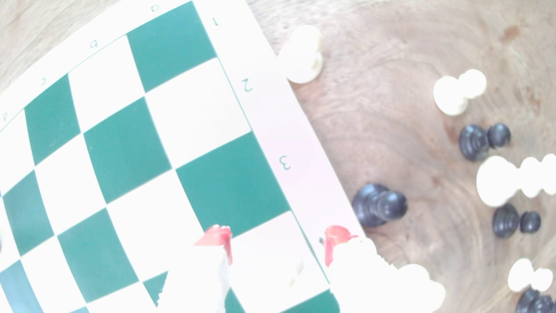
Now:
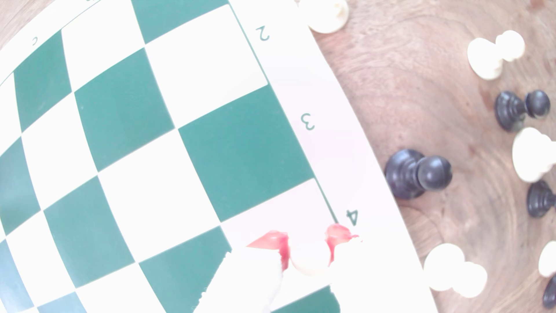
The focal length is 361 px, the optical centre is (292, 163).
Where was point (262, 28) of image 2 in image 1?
[246, 80]
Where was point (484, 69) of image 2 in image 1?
[448, 106]
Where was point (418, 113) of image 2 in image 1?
[384, 151]
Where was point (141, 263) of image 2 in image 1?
[144, 282]
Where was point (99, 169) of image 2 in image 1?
[107, 201]
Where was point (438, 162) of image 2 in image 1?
[394, 196]
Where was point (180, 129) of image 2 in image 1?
[177, 170]
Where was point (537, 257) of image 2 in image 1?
[506, 274]
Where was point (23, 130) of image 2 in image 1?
[36, 164]
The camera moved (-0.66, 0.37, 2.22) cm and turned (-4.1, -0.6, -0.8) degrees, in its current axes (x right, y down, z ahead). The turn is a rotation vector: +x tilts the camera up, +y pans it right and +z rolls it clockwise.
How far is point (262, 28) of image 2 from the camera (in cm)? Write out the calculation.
In image 1: (246, 80)
Lens distortion: too large to triangulate
Estimated depth ≈ 12.7 cm
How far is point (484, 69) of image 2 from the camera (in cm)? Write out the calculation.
In image 1: (448, 106)
Lens distortion: too large to triangulate
Estimated depth ≈ 12.7 cm
